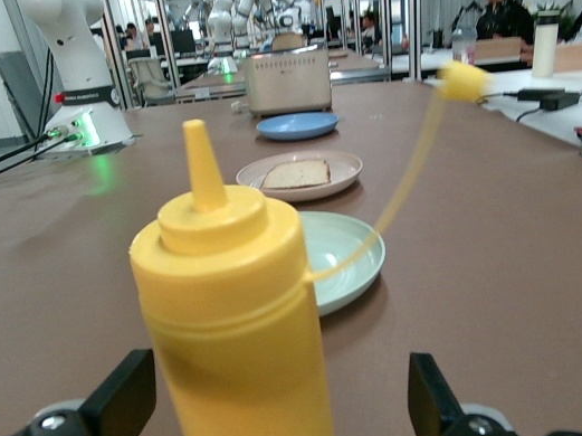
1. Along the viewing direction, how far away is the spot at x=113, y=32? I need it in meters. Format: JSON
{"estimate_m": 1.658}
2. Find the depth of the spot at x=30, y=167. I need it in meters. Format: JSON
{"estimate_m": 1.012}
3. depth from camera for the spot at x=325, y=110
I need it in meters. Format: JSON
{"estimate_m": 1.273}
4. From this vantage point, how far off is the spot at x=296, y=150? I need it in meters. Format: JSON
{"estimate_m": 0.888}
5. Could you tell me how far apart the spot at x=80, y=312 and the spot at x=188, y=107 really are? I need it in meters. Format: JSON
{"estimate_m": 1.318}
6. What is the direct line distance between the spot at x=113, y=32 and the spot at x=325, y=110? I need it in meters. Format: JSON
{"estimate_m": 0.953}
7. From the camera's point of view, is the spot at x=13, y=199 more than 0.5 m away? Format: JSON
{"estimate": true}
